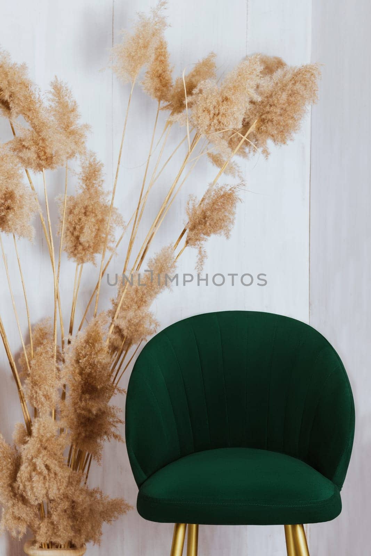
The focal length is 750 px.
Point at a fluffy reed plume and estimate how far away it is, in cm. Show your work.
Location: (90, 391)
Endpoints: (89, 323), (94, 458)
Size in the image = sqrt((94 - 89)^2 + (458 - 323)^2) = 135 px
True size ≈ 33.8 cm
Distance from the camera = focal length * true size / size in the image = 750 * 33.8 / 135 = 187.8 cm
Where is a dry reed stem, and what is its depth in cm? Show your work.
Location: (112, 201)
Endpoints: (94, 315), (134, 79)
Size in the image = sqrt((134 - 94)^2 + (315 - 79)^2) = 239 px
True size ≈ 63.2 cm
Distance from the camera = focal length * true size / size in the image = 750 * 63.2 / 239 = 198.3 cm
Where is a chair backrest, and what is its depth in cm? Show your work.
Location: (239, 392)
Endpoints: (127, 391), (351, 394)
Size in the image = sqrt((351 - 127)^2 + (394 - 391)^2) = 224 px
True size ≈ 57.8 cm
Distance from the camera = focal length * true size / size in the image = 750 * 57.8 / 224 = 193.5 cm
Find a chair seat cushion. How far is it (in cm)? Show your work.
Location: (239, 491)
Endpoints: (140, 489), (339, 491)
Size in the image = sqrt((339 - 140)^2 + (491 - 489)^2) = 199 px
True size ≈ 42.9 cm
Distance from the camera = focal length * true size / size in the image = 750 * 42.9 / 199 = 161.7 cm
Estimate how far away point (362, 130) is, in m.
2.07
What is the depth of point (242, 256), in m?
2.33
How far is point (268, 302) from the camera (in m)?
2.35
